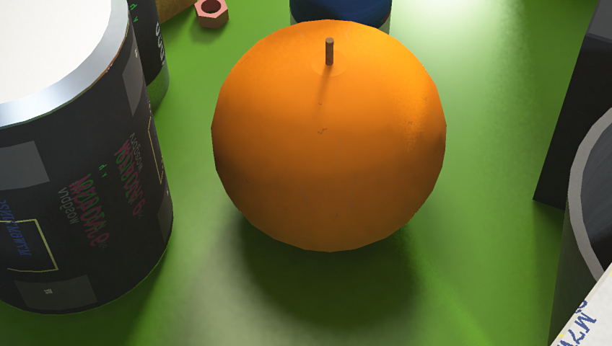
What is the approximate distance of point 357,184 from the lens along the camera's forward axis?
0.964ft

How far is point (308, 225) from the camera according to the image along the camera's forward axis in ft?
0.99

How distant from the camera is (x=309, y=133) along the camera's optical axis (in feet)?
0.95

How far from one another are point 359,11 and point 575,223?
170 millimetres

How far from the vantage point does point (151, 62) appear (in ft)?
1.20

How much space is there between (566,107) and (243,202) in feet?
0.36

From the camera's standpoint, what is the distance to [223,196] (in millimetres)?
360

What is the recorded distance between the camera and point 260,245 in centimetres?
34.7

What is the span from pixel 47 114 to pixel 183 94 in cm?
14.4

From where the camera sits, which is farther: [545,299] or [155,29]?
[155,29]

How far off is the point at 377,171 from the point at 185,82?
12.7 cm

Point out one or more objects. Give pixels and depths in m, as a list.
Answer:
- nut [213, 17]: 0.405 m

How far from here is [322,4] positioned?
0.37 meters

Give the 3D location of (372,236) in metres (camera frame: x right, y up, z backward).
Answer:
(0.022, -0.021, -0.313)

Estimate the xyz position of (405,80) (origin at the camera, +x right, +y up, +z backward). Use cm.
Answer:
(3.2, 2.9, -30.3)

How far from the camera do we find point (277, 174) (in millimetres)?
295

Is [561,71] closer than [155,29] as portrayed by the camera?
No

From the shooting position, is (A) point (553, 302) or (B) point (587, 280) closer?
(B) point (587, 280)
